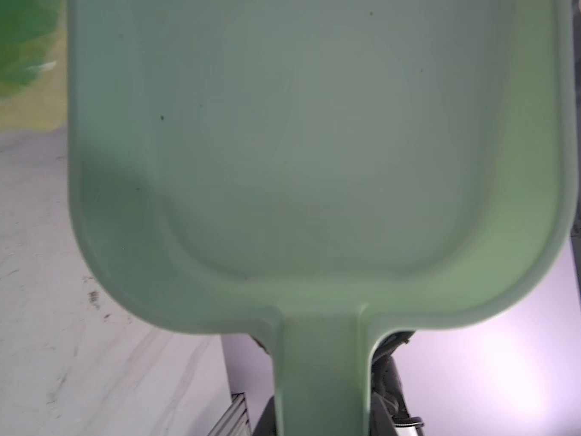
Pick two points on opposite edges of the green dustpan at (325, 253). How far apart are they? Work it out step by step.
Actual span: about 12.9 cm
Opposite edges: (83, 253), (556, 253)
Apparent span = 556 - 83 = 473 px
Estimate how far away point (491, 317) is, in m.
0.076
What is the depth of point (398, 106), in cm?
10.2
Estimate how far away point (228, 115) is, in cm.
10.4
